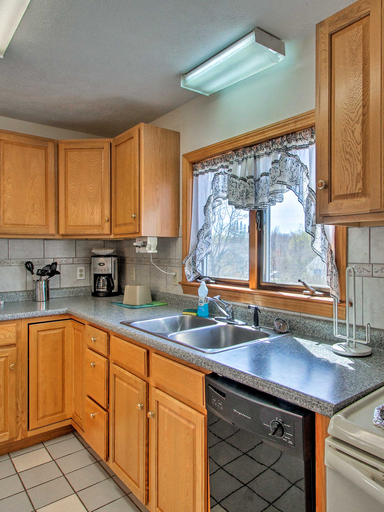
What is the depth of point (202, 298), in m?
2.275
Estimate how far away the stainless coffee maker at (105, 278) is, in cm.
313.9
